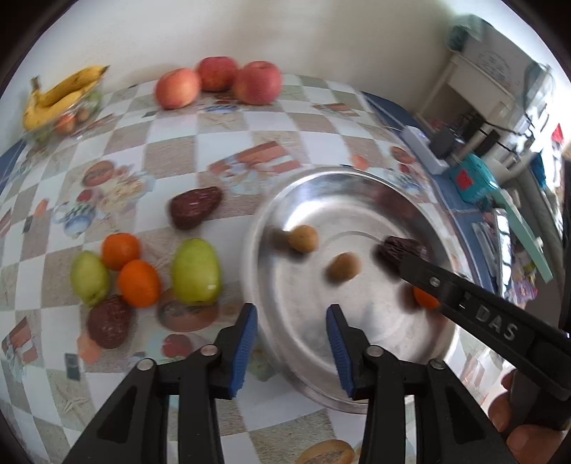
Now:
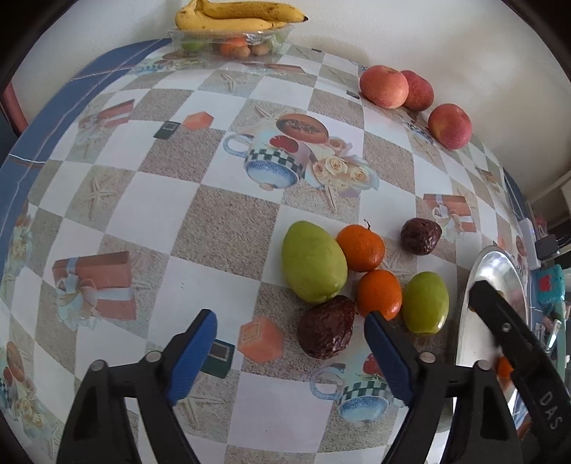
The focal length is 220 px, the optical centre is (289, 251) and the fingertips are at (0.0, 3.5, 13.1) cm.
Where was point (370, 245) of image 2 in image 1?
[115, 245]
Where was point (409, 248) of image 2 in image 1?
[180, 226]
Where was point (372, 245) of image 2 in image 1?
[115, 245]
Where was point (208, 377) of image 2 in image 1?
[73, 382]
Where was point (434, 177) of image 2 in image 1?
[225, 142]
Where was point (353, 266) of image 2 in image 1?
[113, 268]
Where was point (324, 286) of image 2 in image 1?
[83, 294]
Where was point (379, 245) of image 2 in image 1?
[124, 241]
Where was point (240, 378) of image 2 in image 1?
[87, 378]
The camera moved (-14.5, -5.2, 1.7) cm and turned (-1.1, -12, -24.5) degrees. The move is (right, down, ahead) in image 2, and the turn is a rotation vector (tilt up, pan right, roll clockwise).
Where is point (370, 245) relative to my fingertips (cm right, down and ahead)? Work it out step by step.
Same point in image 1: (115, 245)
Lens distortion: too large to triangulate
Estimated depth ≈ 13.6 cm
Right of the camera ≈ 5.3 cm
Down from the camera ≈ -0.4 cm
Offset = (right, down, depth) - fingertips = (5.3, -0.4, 13.6) - (0.0, 3.5, 13.1) = (5.3, -3.9, 0.5) cm
Between the fingers? no
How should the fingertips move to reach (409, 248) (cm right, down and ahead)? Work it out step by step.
Same point in image 1: (180, 226)
Lens distortion: too large to triangulate
Estimated depth ≈ 16.7 cm
Right of the camera ≈ 10.2 cm
Down from the camera ≈ -0.2 cm
Offset = (right, down, depth) - fingertips = (10.2, -0.2, 16.7) - (0.0, 3.5, 13.1) = (10.2, -3.7, 3.6) cm
Between the fingers? no
